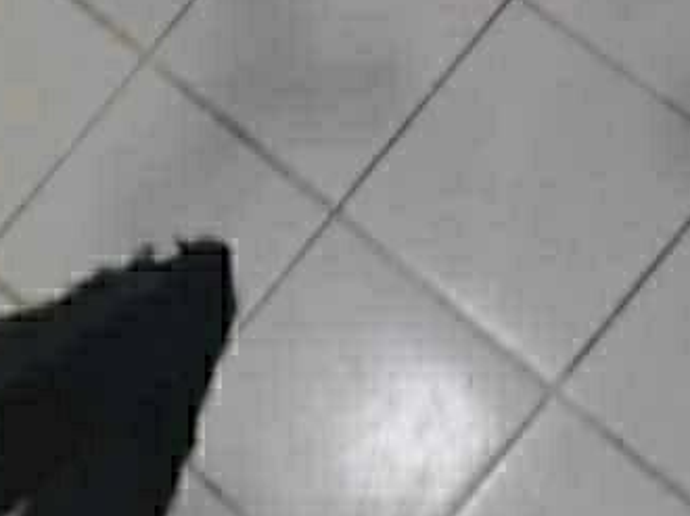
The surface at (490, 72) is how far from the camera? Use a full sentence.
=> Looking through the camera, the surface at (490, 72) is about 50.9 inches away.
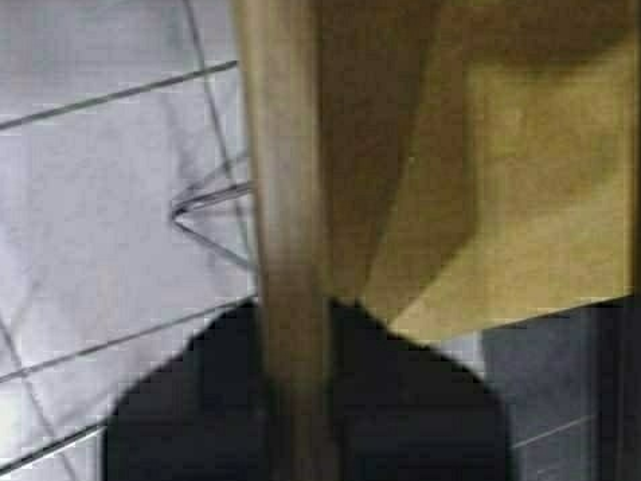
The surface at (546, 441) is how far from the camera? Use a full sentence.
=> Looking through the camera, the surface at (546, 441) is about 48.1 inches away.
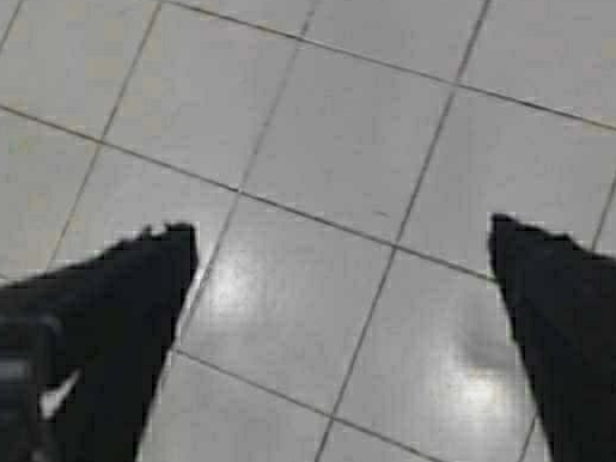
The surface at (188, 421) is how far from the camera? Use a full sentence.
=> Looking through the camera, the surface at (188, 421) is about 49.4 inches away.
